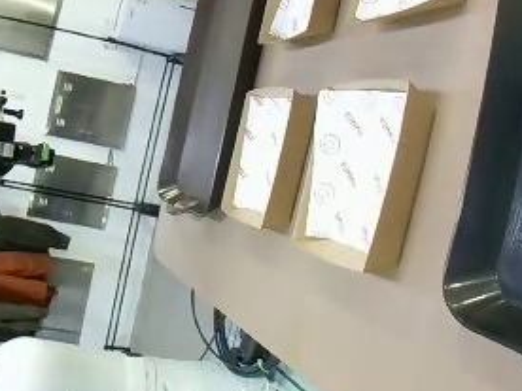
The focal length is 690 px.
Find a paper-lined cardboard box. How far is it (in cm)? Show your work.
Pixel: (277, 119)
Edges: (253, 225), (285, 88)
Apparent span = sqrt((285 - 253)^2 + (225 - 88)^2) = 141 px
Real span: about 14.7 cm
Distance from the camera = focal length * real span / apparent span = 690 * 14.7 / 141 = 71.9 cm
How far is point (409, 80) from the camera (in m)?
0.519
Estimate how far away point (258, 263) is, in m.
0.754
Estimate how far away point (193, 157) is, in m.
1.019
